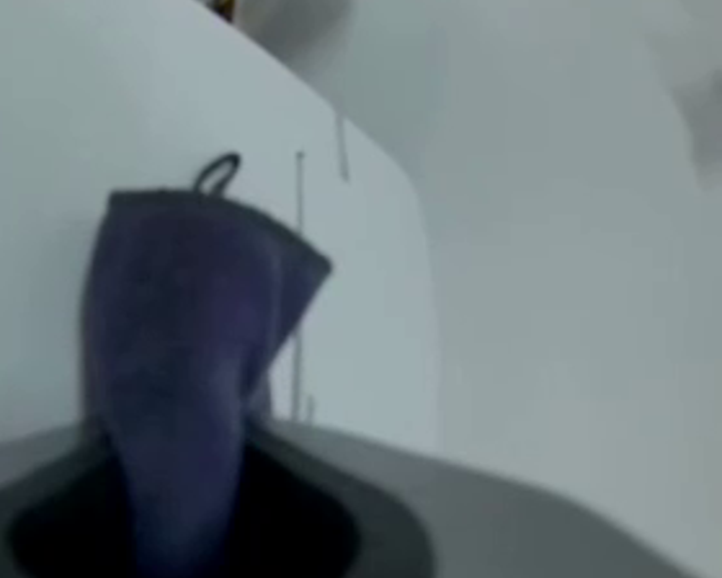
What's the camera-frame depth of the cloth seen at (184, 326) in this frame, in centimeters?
8.3 centimeters.

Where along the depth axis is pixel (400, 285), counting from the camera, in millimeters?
280 millimeters.

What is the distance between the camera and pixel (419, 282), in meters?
0.313 meters.

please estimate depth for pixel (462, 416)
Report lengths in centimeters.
43.8 centimeters.

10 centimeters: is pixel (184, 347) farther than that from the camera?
No.

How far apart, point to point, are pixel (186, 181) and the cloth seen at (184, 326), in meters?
0.061 meters.

